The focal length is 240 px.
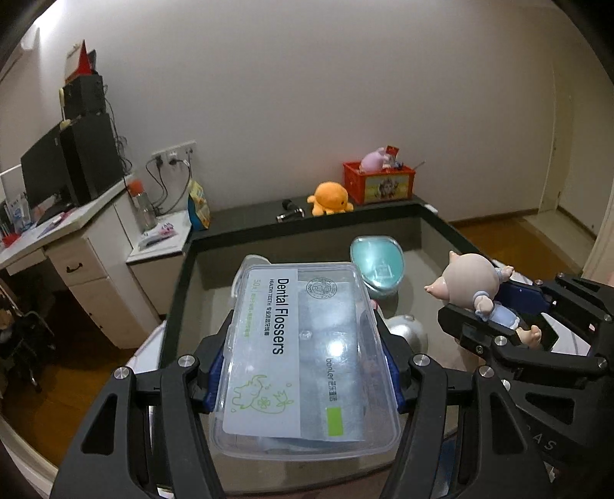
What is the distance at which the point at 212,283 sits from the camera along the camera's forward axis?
25.0 centimetres

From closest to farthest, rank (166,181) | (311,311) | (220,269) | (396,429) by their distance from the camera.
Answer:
(396,429) < (311,311) < (220,269) < (166,181)

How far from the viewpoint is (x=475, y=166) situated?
1.311m

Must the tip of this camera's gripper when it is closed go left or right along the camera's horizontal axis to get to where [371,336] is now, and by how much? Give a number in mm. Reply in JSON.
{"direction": "right", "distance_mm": 28}

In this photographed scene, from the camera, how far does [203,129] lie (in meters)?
0.931

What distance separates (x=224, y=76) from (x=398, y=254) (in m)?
1.082

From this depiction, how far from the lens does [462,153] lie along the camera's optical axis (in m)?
1.239

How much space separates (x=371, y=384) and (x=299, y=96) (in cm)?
115.8

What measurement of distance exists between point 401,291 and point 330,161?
105.7 cm

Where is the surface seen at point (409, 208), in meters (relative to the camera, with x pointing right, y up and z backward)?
(0.132, 0.054, -0.264)

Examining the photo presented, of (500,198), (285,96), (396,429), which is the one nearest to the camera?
(396,429)

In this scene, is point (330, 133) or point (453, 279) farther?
point (330, 133)

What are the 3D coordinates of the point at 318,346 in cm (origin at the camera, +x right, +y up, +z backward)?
(0.7, -3.5, -8.2)

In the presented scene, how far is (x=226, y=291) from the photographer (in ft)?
0.798

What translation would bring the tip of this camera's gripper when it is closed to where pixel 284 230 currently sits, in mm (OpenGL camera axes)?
(-17, 58, -118)

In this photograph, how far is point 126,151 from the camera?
87.2 cm

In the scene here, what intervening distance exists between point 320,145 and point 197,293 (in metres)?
1.066

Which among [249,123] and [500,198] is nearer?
[249,123]

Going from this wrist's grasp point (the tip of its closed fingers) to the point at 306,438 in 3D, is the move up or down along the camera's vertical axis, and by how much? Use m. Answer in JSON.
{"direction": "down", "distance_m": 0.022}

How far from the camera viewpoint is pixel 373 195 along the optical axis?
3.508 feet

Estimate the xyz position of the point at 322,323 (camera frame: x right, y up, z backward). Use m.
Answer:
(0.008, -0.028, -0.090)

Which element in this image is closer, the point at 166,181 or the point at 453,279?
the point at 453,279

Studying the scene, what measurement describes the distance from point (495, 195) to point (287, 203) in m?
1.817

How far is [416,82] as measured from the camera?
0.946 meters

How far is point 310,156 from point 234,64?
604 millimetres

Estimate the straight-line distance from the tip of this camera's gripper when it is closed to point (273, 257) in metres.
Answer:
0.132

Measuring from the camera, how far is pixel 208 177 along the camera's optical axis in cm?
106.8
